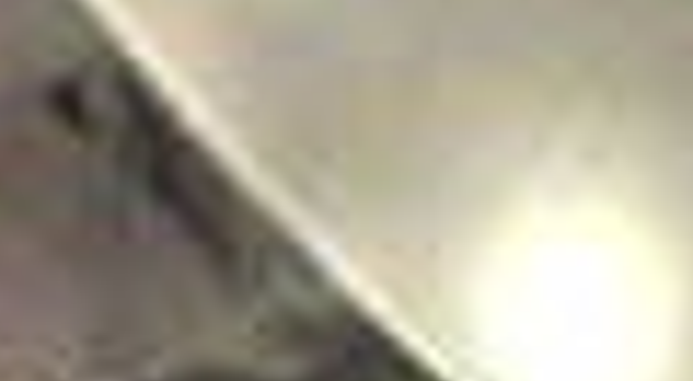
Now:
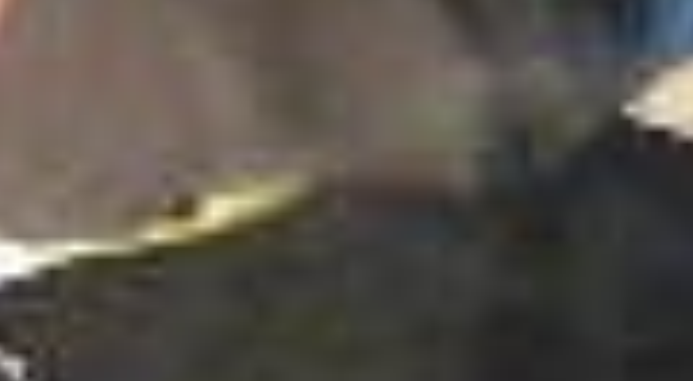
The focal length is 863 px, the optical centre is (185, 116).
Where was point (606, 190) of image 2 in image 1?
hidden
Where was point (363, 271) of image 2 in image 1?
hidden
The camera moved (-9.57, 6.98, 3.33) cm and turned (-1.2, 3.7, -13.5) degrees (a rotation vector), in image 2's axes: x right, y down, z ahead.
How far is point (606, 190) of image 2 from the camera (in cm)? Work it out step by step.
Same point in image 1: hidden, so can't triangulate
Depth ≈ 88.6 cm
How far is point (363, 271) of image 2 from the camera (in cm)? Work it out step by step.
Same point in image 1: hidden, so can't triangulate
Depth ≈ 102.5 cm
